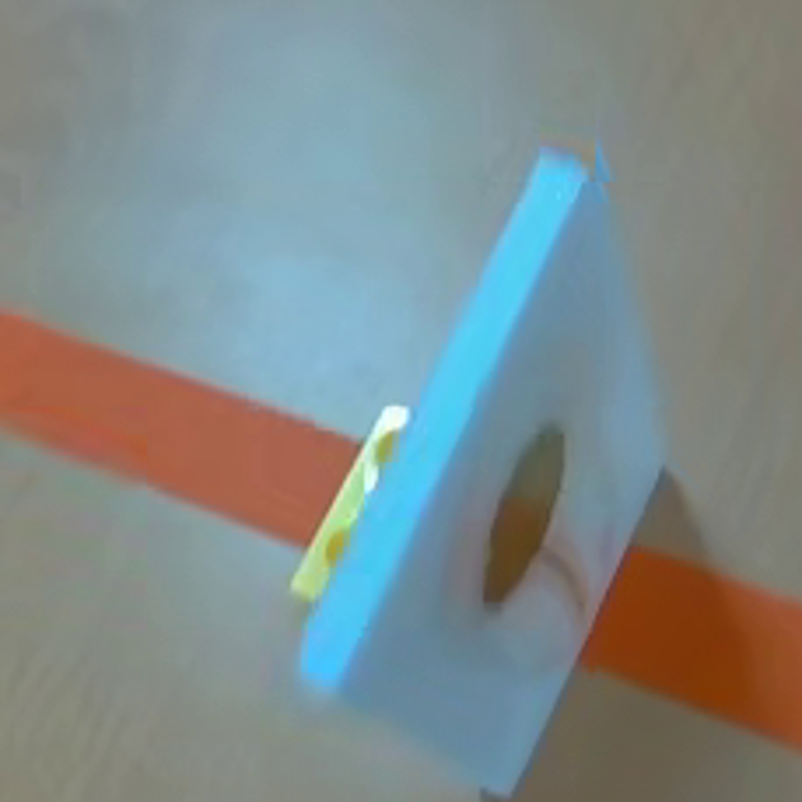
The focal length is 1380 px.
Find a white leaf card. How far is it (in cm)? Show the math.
Pixel: (495, 492)
Edges: (399, 725), (626, 271)
Size in the image = √((626 - 399)² + (725 - 271)²) = 508 px
Actual size ≈ 5.5 cm
Distance from the camera = focal length × actual size / size in the image = 1380 × 5.5 / 508 = 14.9 cm
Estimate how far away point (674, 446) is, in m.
0.20
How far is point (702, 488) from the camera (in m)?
0.20
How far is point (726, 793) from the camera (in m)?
0.18
